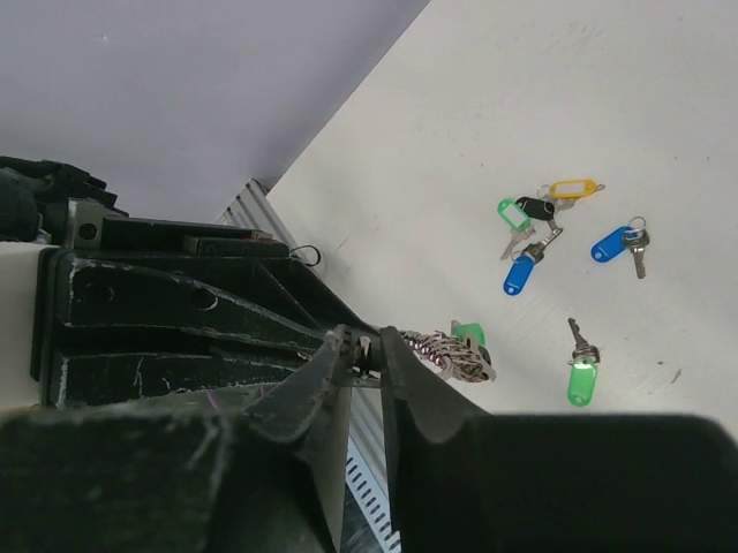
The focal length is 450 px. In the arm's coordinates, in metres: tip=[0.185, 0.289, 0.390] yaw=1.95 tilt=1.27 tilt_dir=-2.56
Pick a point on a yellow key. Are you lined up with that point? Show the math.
Yellow key: at (565, 189)
Spot straight below the gripper: (568, 399)
Gap right in the image: about 0.028 m
Gap up in the image: about 0.229 m
Image right, in the arm's axes = (cos(yaw), sin(yaw)) = (cos(1.95), sin(1.95)) = (-0.370, 0.929)
Image up, in the arm's axes = (-sin(yaw), cos(yaw)) = (-0.929, -0.370)
Move = gap right * image right + gap up * image up = 0.028 * (-0.370, 0.929) + 0.229 * (-0.929, -0.370) = (-0.223, -0.059) m
Target = tip + move = (0.185, 0.289) + (-0.223, -0.059) = (-0.038, 0.230) m
Distance to move = sqrt((-0.223)^2 + (-0.059)^2) = 0.231 m
Lined up (within 0.02 m)? 0.231 >= 0.02, so no
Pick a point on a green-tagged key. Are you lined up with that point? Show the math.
Green-tagged key: at (511, 212)
Spot straight below the gripper: (568, 399)
Gap right in the image: about -0.036 m
Gap up in the image: about 0.218 m
Image right, in the arm's axes = (cos(yaw), sin(yaw)) = (cos(1.95), sin(1.95)) = (-0.370, 0.929)
Image up, in the arm's axes = (-sin(yaw), cos(yaw)) = (-0.929, -0.370)
Move = gap right * image right + gap up * image up = -0.036 * (-0.370, 0.929) + 0.218 * (-0.929, -0.370) = (-0.189, -0.114) m
Target = tip + move = (0.185, 0.289) + (-0.189, -0.114) = (-0.004, 0.175) m
Distance to move = sqrt((-0.189)^2 + (-0.114)^2) = 0.221 m
Lined up (within 0.02 m)? 0.221 >= 0.02, so no
